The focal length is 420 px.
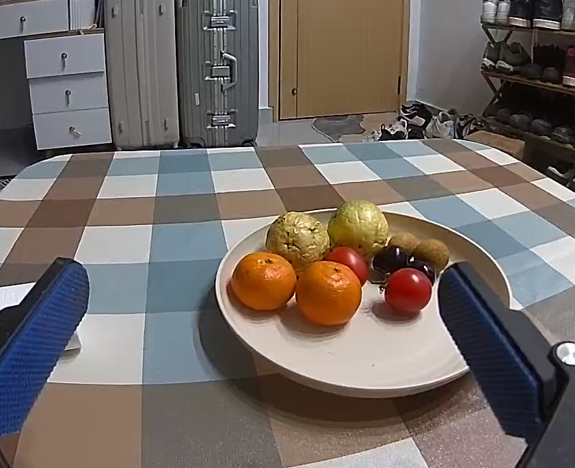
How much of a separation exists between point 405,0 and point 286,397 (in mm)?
3279

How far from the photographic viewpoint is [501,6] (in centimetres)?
158.7

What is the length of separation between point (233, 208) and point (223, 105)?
62.82 inches

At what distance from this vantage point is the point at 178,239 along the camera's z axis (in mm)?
425

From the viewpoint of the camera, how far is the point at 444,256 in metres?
0.350

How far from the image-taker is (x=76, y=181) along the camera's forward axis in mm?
535

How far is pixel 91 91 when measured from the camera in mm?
1808

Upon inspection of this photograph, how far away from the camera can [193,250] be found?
409 mm

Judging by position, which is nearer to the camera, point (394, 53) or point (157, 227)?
point (157, 227)

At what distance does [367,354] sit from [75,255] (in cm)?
28.5

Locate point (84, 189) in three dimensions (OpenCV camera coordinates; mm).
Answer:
(-268, -51, 513)

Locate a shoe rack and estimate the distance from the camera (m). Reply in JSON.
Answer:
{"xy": [554, 53], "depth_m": 1.523}

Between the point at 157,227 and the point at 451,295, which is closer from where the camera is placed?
the point at 451,295

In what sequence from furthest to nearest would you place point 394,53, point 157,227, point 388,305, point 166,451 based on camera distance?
point 394,53 > point 157,227 > point 388,305 > point 166,451

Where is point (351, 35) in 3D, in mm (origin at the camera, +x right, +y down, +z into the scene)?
(479, -1408, 2781)

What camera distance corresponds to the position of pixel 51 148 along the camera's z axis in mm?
1890

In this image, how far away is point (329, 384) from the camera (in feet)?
0.758

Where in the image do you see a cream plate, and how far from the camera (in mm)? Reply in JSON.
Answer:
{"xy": [363, 361], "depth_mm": 282}

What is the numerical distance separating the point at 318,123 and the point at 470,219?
2468 millimetres
